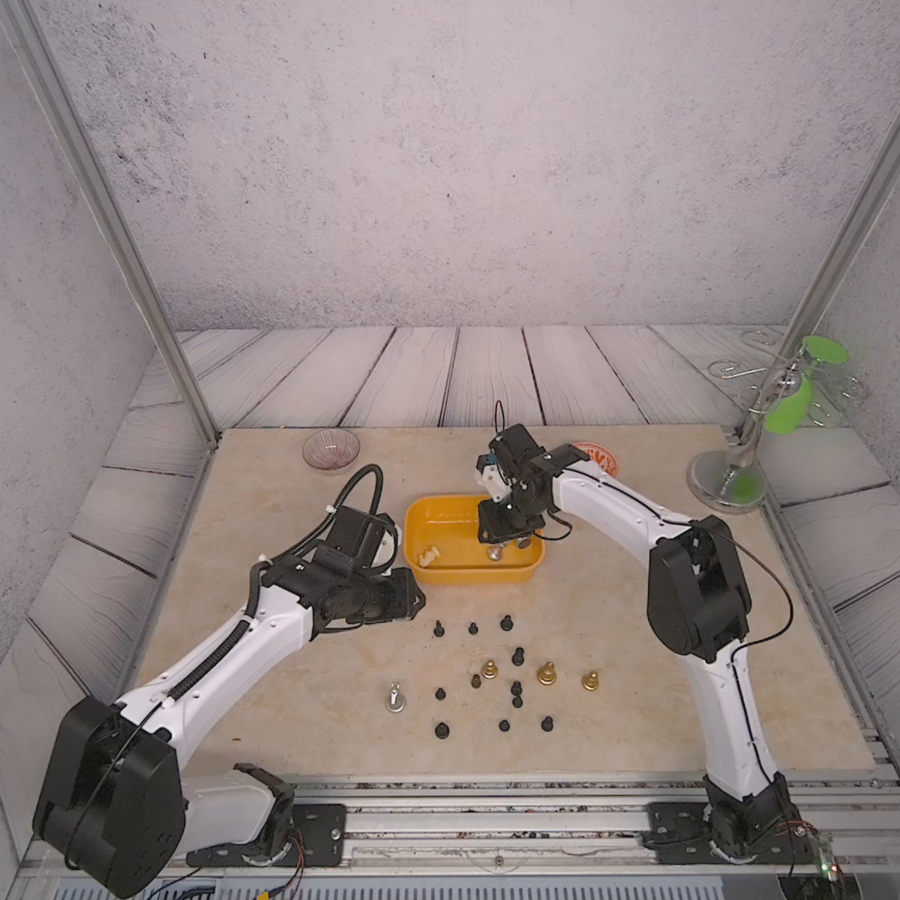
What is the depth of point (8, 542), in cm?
69.5
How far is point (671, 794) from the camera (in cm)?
81.6
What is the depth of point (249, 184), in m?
0.881
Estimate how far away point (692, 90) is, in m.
0.791
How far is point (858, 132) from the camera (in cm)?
82.8
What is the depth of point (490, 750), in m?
0.819
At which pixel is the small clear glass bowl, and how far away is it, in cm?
(330, 451), 118.3 cm
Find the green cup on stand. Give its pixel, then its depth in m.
(785, 416), 1.018 m
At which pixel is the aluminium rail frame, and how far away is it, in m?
(859, 837), 0.758 m
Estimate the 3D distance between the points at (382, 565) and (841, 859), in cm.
70.7
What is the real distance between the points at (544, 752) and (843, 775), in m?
0.430
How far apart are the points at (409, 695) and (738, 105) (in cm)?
98.5
